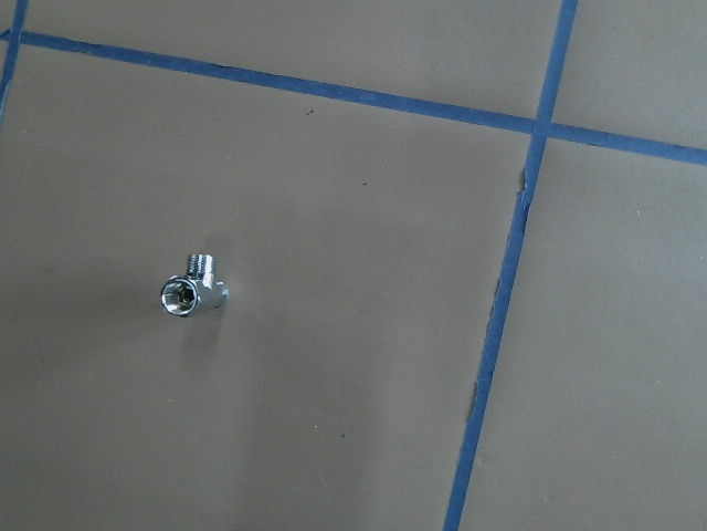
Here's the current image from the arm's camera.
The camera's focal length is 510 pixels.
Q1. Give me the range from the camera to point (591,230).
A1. approximately 0.343 meters

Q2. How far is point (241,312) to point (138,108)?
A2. approximately 0.170 meters

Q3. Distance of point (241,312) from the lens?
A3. approximately 0.370 meters

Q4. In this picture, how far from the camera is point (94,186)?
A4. approximately 0.383 meters

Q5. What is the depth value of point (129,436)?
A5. approximately 0.379 meters

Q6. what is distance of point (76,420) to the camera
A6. approximately 0.383 meters

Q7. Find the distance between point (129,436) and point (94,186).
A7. approximately 0.188 meters

